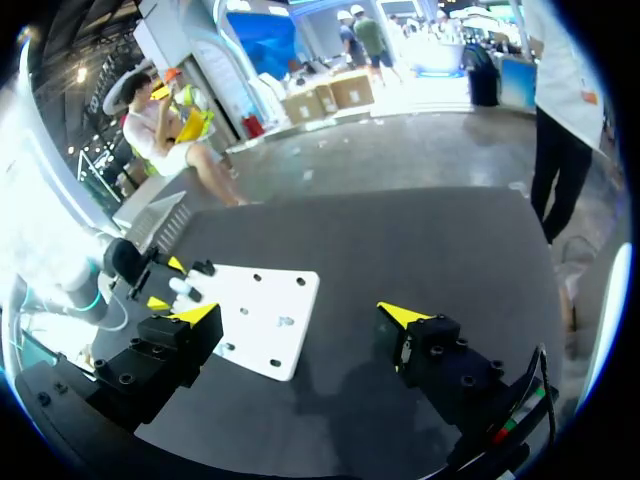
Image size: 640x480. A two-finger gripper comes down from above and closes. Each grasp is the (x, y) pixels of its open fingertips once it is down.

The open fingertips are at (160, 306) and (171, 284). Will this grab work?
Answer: No

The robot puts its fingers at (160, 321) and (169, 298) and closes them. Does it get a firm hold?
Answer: Yes

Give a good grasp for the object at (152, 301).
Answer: [[160, 319], [167, 299]]

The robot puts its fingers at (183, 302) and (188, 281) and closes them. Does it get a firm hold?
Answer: Yes

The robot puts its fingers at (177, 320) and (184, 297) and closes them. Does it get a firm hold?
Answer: No

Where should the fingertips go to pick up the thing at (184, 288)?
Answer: [[182, 301], [193, 282]]

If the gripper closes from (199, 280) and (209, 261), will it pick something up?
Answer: Yes

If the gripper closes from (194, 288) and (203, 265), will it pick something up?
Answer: No

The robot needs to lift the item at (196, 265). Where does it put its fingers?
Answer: [[201, 282], [212, 259]]

